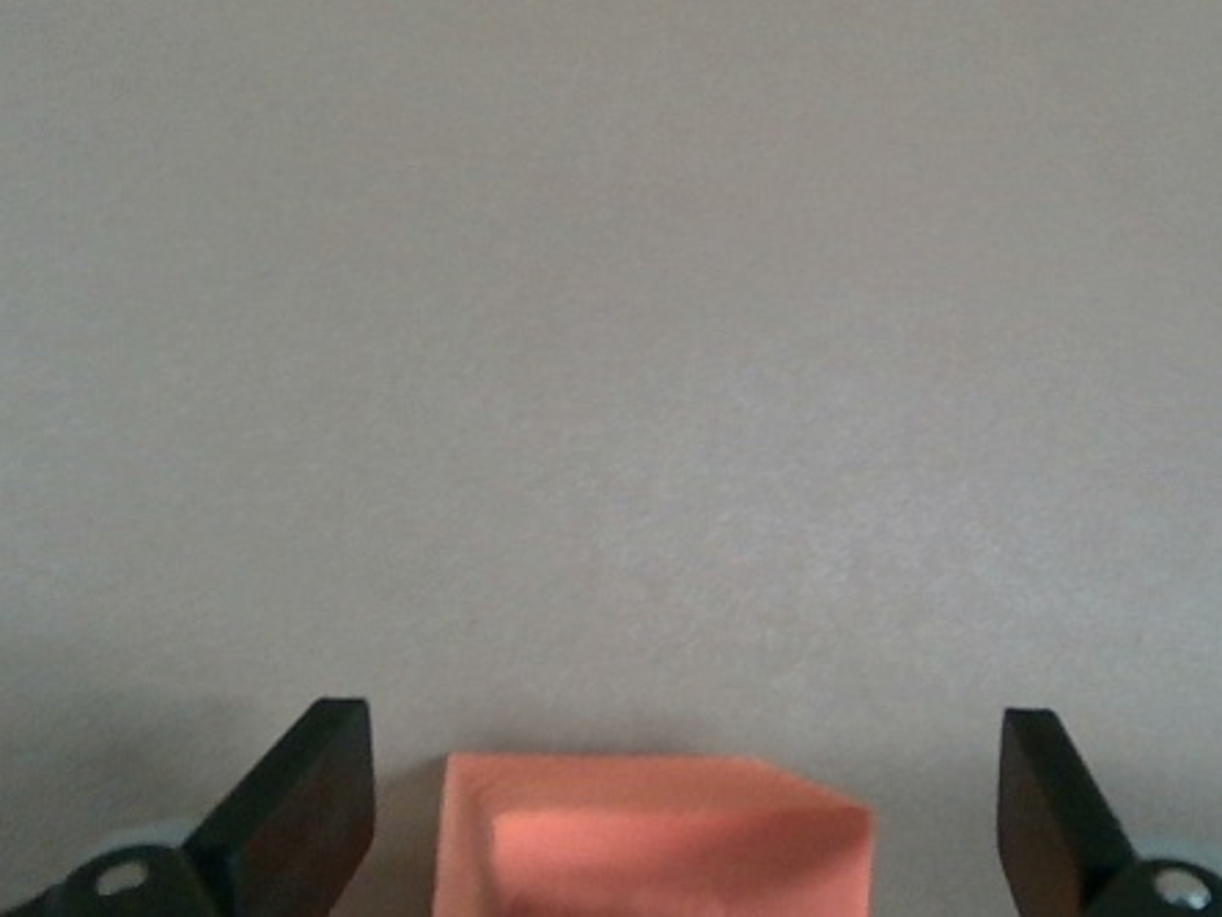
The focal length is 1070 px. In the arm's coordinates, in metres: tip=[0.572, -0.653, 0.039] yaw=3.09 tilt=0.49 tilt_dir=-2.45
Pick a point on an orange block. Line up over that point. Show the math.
Orange block: at (611, 885)
Spot straight below the gripper: (647, 754)
Offset right in the image ~ -0.011 m
Offset up in the image ~ -0.016 m
Image right, in the arm's axes = (cos(yaw), sin(yaw)) = (cos(3.09), sin(3.09)) = (-0.999, 0.052)
Image up, in the arm's axes = (-sin(yaw), cos(yaw)) = (-0.052, -0.999)
Move = offset right * image right + offset up * image up = -0.011 * (-0.999, 0.052) + (-0.016) * (-0.052, -0.999) = (0.012, 0.015) m
Target = tip + move = (0.572, -0.653) + (0.012, 0.015) = (0.584, -0.638) m
Distance to move = sqrt(0.012**2 + 0.015**2) = 0.019 m
Already lined up (within 0.02 m)? 0.019 < 0.02, so yes
